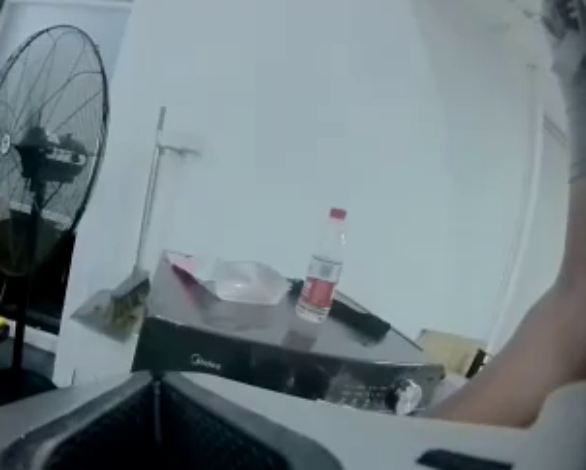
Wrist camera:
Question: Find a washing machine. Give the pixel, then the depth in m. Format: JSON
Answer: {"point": [289, 364], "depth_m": 0.448}

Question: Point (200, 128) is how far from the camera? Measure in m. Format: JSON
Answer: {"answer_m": 1.039}

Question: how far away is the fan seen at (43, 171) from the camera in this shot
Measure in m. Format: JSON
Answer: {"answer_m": 0.633}

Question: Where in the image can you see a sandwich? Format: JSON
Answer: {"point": null}

